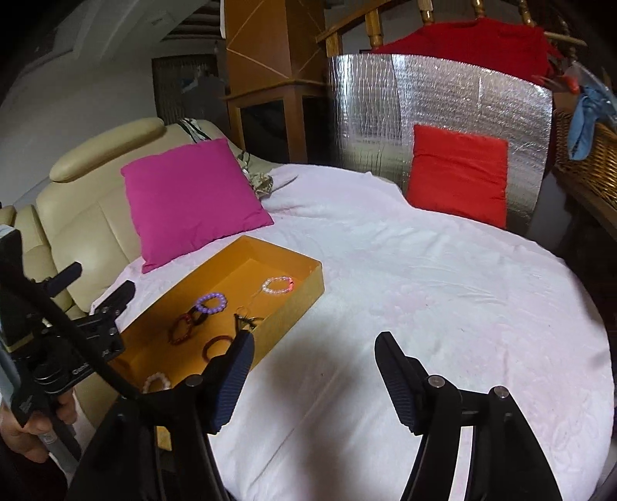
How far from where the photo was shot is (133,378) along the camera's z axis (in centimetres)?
28.1

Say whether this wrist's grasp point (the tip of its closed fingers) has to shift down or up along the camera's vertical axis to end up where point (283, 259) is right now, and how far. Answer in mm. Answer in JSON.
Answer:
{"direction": "up", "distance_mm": 56}

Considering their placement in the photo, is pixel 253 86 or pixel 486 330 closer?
pixel 486 330

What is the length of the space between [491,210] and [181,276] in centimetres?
97.4

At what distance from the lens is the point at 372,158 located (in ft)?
3.26

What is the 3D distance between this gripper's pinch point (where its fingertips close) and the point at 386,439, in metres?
0.19

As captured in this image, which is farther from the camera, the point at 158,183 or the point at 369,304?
the point at 158,183

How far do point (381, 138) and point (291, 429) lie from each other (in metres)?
1.09

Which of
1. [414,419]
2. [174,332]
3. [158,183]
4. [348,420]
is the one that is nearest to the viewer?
[414,419]

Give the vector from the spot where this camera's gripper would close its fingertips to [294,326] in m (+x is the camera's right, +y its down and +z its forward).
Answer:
(-0.028, 0.049, 0.226)

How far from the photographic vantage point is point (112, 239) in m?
0.50

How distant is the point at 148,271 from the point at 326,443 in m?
0.58

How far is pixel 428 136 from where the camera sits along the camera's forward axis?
75.0 cm

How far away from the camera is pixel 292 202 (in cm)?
71.2

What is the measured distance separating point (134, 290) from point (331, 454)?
26.1cm

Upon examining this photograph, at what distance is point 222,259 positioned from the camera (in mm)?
437

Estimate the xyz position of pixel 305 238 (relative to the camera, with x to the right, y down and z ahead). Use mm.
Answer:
(-15, -78, 568)

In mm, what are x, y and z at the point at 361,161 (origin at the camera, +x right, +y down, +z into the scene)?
(236, -528, 1035)

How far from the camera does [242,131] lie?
0.98m

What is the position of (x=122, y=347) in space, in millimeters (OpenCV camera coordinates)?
(-133, 53, 119)

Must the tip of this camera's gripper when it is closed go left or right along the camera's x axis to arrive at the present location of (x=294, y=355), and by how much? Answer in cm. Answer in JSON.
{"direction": "left", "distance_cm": 2.5}

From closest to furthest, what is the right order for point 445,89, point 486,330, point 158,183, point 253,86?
point 486,330
point 158,183
point 445,89
point 253,86

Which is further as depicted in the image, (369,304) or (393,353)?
(369,304)

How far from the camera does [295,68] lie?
0.71 meters

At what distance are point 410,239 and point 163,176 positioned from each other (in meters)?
0.68

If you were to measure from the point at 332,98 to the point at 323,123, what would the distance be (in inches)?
5.41

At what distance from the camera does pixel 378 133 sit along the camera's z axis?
2.960 feet
